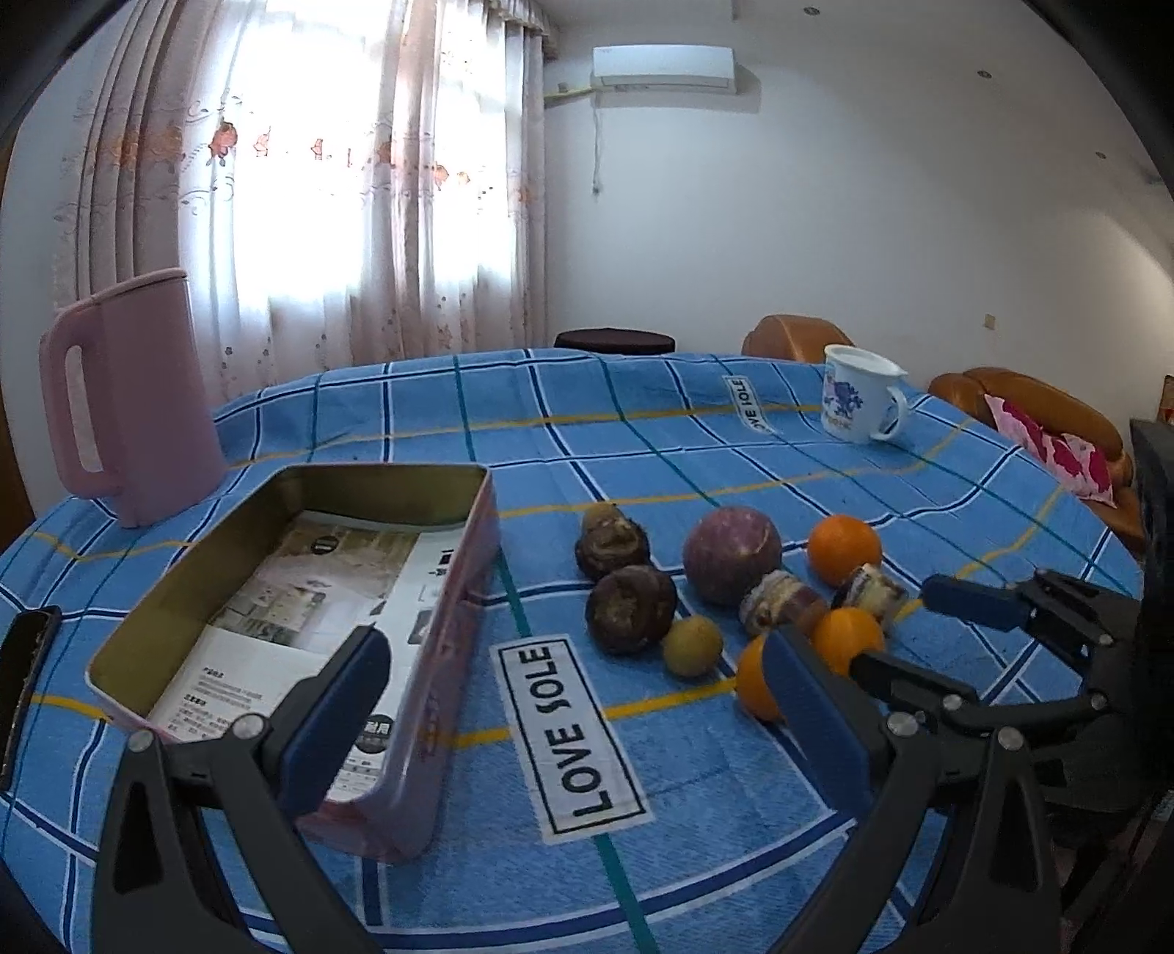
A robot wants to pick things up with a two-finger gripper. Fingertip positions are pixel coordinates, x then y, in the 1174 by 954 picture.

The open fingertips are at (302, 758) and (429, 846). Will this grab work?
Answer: No

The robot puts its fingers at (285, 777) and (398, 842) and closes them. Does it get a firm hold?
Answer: No

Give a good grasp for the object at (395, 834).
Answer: [[417, 629], [502, 682]]

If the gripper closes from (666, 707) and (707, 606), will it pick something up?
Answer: Yes

